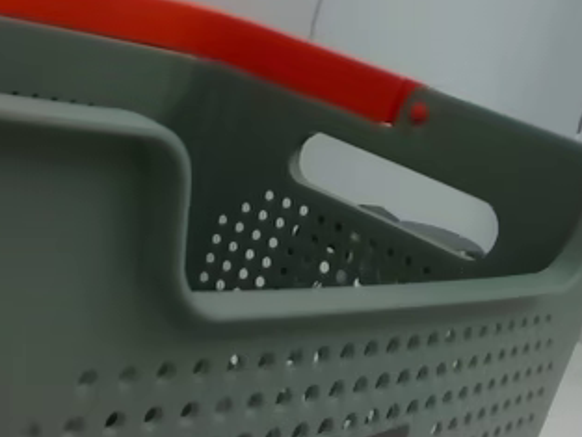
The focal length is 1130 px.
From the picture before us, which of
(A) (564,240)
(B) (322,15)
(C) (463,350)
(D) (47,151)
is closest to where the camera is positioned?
(D) (47,151)

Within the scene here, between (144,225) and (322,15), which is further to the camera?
(322,15)

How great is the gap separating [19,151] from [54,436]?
0.06 m

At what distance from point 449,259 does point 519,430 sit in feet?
0.34

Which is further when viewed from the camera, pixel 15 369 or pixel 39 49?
pixel 39 49

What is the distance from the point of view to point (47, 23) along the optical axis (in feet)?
1.60

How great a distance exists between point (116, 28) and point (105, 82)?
0.083 feet

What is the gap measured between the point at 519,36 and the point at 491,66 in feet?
0.11

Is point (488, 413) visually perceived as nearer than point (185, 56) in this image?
Yes

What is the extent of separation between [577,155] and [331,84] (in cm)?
12.7

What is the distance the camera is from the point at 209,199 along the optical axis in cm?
55.5

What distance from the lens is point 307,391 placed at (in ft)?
0.92

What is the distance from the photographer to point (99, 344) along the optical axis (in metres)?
0.22

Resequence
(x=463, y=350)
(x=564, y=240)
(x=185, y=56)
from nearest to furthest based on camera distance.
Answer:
1. (x=463, y=350)
2. (x=564, y=240)
3. (x=185, y=56)

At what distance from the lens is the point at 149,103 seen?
0.54 m

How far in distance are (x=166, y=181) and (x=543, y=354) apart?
0.731 ft

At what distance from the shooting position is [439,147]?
0.49m

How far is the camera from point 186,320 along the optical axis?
0.23 m

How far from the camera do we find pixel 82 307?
21.1 cm

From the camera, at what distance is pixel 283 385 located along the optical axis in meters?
0.27

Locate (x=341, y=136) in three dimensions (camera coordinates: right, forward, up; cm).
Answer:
(2.3, 52.1, 3.8)

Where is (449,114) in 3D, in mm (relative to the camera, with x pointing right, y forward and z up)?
(69, 490, 45)

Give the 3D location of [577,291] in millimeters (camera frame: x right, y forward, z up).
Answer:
(99, 393, -25)
